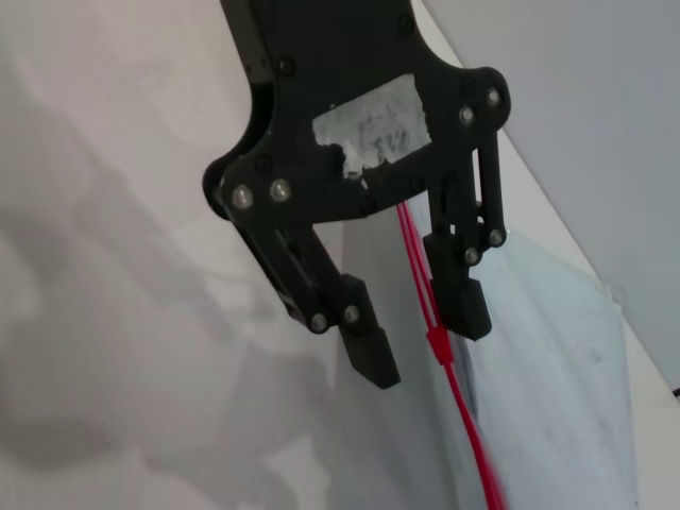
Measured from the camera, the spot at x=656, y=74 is 399 mm away.
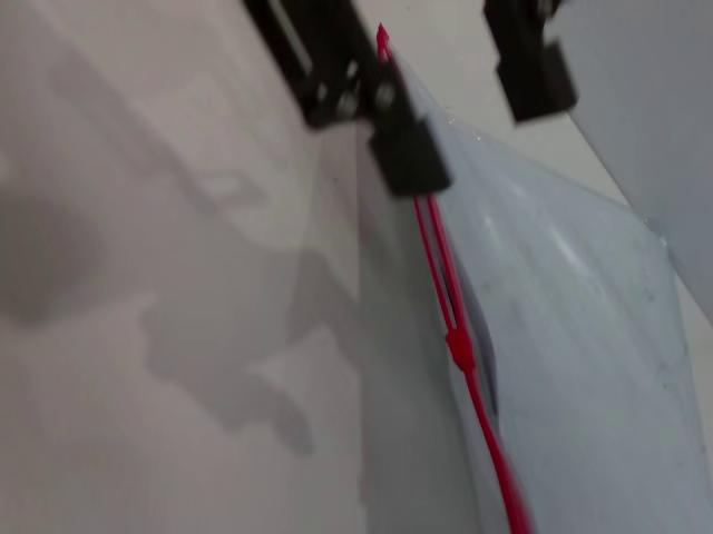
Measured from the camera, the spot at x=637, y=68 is 415 mm away.
